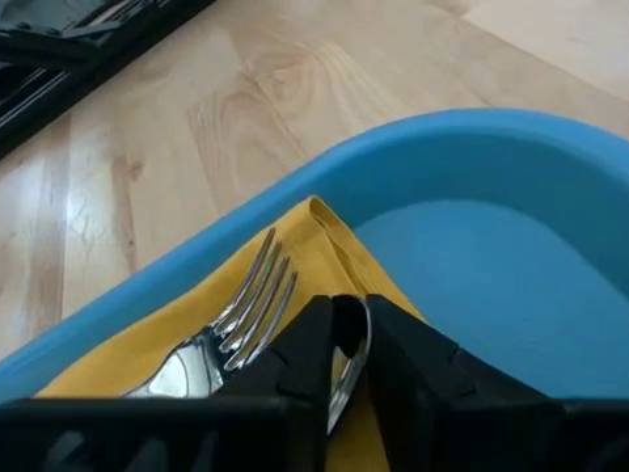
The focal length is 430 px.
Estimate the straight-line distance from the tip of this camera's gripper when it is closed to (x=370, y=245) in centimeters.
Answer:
3.9

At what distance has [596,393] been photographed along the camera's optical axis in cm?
9.6

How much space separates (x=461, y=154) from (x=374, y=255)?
0.04m

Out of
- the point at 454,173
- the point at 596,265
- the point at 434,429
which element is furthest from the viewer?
the point at 454,173

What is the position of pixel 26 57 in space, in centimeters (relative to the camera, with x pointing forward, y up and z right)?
(31.7, 13.8, -22.2)

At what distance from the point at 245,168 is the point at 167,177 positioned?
0.174 ft

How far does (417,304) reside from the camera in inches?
4.93

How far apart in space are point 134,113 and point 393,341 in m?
0.27

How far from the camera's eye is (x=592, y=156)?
4.16 inches

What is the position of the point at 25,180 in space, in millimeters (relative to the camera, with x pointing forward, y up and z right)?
(310, 42, -217)

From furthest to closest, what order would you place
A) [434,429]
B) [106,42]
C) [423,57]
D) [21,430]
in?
[106,42]
[423,57]
[434,429]
[21,430]

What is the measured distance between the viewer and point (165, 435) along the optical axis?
34mm

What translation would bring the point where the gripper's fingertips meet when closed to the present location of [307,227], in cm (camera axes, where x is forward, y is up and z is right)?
(2.1, 2.2, -1.0)

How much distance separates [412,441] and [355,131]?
13.6cm

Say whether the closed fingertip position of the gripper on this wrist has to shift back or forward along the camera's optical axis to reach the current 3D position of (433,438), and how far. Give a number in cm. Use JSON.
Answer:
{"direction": "back", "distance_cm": 4.6}

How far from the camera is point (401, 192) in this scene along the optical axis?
0.14 metres

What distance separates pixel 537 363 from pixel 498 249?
3.4cm

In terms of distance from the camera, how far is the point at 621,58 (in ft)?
0.47

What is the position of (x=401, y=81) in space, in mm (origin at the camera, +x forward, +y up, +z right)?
(187, 68, 38)

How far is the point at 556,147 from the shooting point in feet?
0.37

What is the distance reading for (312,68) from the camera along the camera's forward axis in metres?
0.22

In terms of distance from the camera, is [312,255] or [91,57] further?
[91,57]

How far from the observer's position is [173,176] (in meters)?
0.23

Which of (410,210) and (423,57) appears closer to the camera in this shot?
(410,210)

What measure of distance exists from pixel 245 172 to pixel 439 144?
9.8 cm

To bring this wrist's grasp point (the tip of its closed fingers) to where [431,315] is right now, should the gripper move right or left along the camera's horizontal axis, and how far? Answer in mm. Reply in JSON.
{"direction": "right", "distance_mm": 26}

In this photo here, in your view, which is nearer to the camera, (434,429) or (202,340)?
(434,429)
